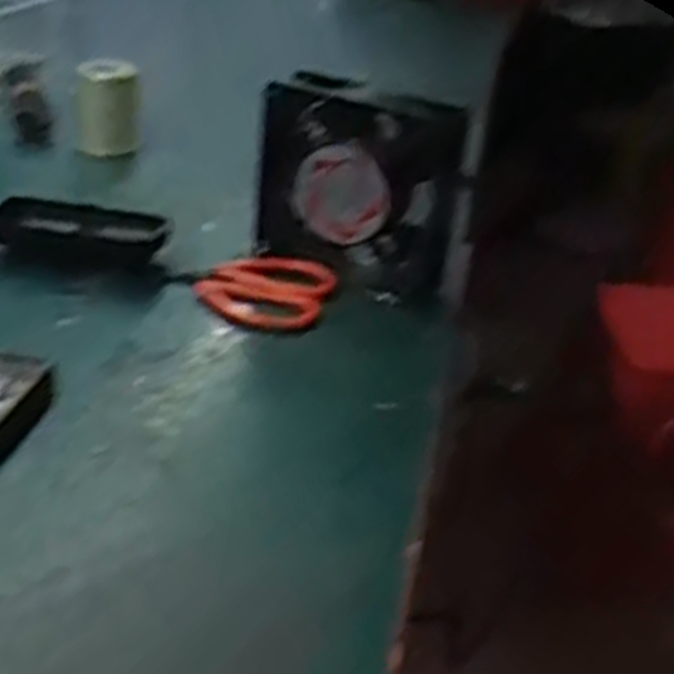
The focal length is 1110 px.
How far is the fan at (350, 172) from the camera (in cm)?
67.3
